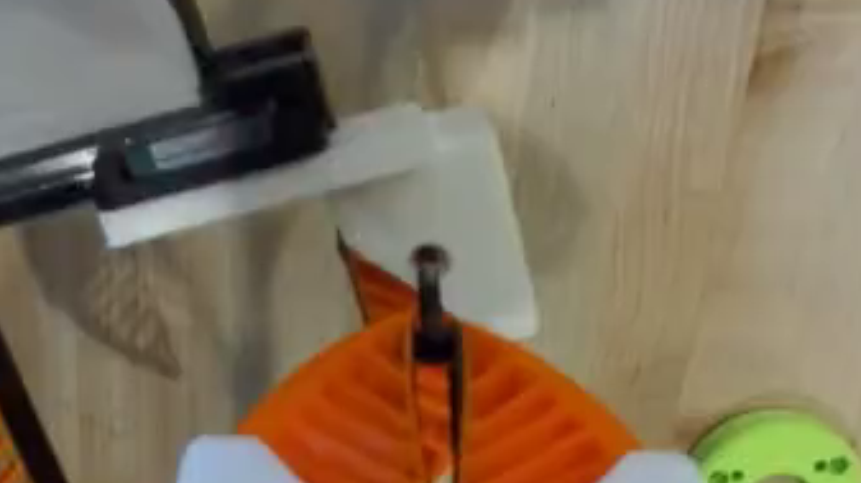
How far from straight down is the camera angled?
approx. 17°
